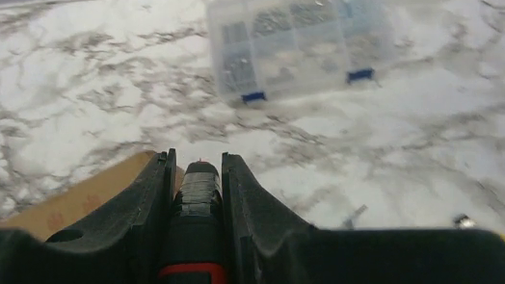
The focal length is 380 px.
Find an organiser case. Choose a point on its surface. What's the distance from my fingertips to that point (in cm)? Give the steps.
Where the fingertips would meet: pixel (203, 163), depth ≈ 14.9 cm
Organiser case: pixel (297, 39), depth ≈ 43.5 cm
Ahead = object depth - fingertip depth = 43.5 - 14.9 = 28.6 cm
Right of the fingertips ≈ 9.7 cm
Down from the fingertips ≈ -10.4 cm
Distance = sqrt(ahead^2 + right^2 + down^2) = sqrt(28.6^2 + 9.7^2 + (-10.4)^2) = 31.9 cm
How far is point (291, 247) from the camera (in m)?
0.04
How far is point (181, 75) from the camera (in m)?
0.50
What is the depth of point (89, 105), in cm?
52.3
